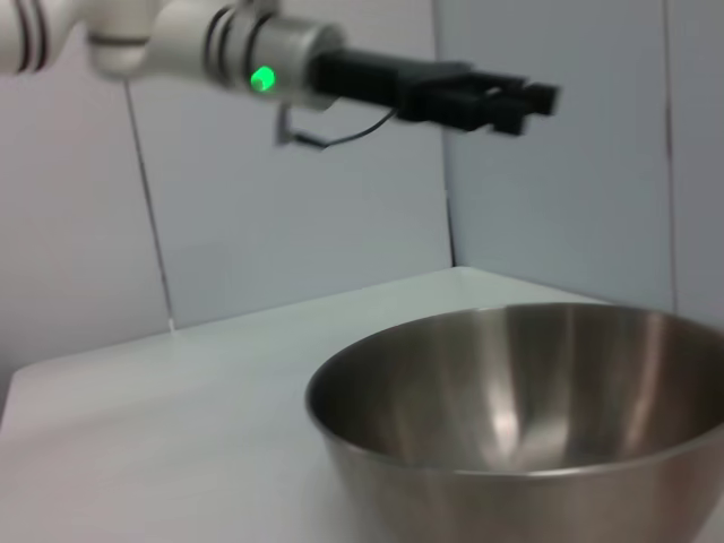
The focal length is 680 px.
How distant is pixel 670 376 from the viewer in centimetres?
39.4

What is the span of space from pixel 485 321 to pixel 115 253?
0.54m

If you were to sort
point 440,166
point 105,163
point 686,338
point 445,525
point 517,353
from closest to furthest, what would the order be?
point 445,525 < point 686,338 < point 517,353 < point 105,163 < point 440,166

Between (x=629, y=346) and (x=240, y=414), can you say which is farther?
(x=240, y=414)

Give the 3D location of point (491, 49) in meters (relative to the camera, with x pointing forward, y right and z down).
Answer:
(0.816, 0.144, -0.265)

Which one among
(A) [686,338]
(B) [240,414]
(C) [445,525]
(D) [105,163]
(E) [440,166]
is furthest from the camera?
(E) [440,166]

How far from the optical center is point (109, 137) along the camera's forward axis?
2.653 feet

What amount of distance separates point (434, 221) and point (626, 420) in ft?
1.95

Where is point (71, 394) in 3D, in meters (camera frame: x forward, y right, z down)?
(0.702, -0.302, 0.123)

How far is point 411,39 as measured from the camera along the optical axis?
90.3cm

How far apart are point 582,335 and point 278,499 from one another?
0.22 m

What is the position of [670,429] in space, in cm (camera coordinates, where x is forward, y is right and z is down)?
(38.6, 16.8, 8.7)

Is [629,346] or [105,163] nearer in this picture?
[629,346]

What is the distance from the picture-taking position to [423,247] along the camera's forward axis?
983 mm

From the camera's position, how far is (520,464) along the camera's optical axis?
0.44 metres

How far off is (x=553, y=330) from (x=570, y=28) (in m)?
0.38

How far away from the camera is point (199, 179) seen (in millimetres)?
853

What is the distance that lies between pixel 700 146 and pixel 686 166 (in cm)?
2.4

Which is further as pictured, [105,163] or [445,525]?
[105,163]

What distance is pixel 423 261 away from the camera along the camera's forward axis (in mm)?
989

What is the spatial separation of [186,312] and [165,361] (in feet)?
0.42

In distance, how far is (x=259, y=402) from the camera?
62.2 cm

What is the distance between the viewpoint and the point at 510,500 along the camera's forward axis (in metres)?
0.27
